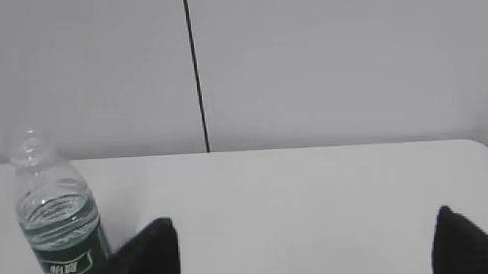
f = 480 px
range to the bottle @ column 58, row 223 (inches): 15
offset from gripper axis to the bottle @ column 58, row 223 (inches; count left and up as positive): 8, -6
